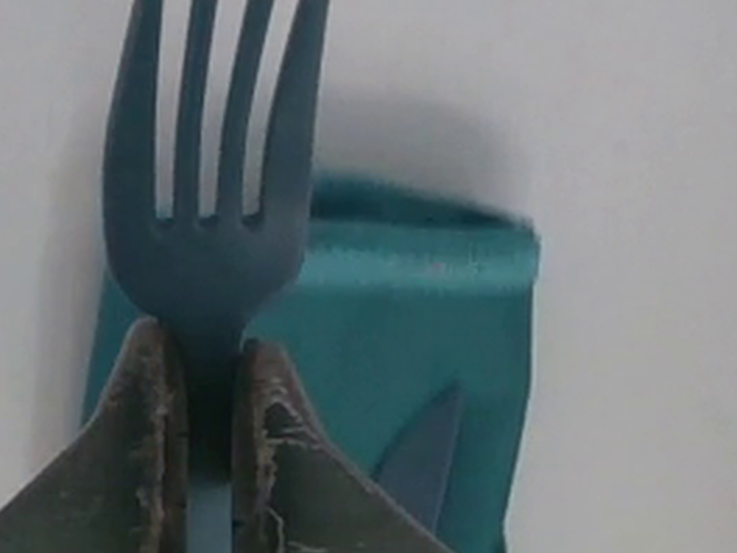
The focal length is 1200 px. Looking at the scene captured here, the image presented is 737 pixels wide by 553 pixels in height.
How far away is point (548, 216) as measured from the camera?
10.66 inches

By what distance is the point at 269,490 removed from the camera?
0.10 m

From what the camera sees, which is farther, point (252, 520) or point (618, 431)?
point (618, 431)

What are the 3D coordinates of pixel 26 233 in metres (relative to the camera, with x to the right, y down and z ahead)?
(-0.070, -0.009, 0.238)

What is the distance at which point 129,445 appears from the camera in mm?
105

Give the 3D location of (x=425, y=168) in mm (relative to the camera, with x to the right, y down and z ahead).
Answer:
(12, -23, 262)

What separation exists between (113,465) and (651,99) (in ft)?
0.67

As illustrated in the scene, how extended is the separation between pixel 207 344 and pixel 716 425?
0.589 feet

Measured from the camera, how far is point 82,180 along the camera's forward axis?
0.788ft

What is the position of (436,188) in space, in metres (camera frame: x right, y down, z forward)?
(0.014, -0.019, 0.263)

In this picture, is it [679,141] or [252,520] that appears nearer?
[252,520]

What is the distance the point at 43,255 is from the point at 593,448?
12.9 centimetres

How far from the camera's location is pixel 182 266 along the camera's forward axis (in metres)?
0.14

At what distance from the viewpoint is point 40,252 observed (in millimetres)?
239

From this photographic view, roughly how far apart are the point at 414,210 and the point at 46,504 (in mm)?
172

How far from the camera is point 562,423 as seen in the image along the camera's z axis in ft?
0.90

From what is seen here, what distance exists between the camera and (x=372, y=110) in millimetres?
258

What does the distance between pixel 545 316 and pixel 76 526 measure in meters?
0.20

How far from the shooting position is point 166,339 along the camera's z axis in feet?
0.45

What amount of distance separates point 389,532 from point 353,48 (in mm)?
181
